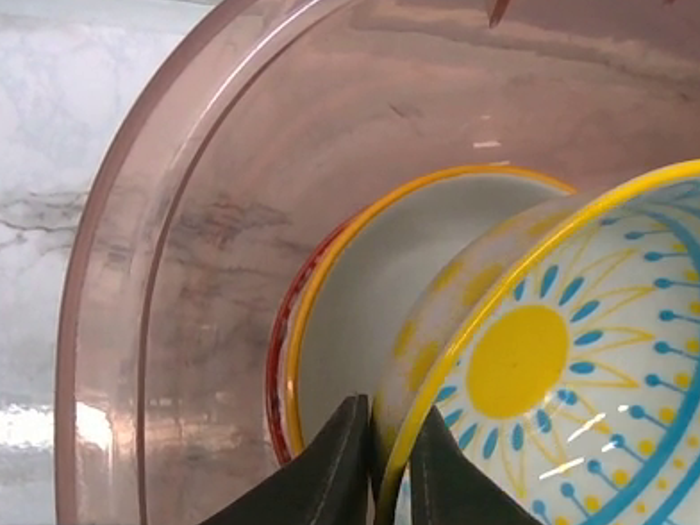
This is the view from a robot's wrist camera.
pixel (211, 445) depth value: 26.5 centimeters
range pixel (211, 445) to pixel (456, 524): 20.2 centimeters
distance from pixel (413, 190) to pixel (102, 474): 9.5 centimeters
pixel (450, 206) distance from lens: 17.6 centimeters
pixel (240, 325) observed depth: 27.5 centimeters
